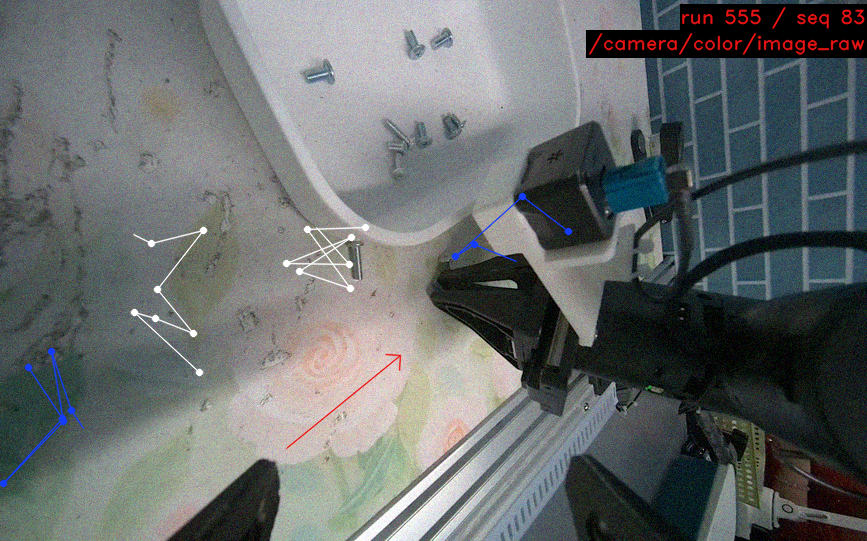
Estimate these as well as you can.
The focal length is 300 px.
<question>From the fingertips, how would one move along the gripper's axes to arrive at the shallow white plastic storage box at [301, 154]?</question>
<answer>left 2 inches; up 3 inches; forward 2 inches</answer>
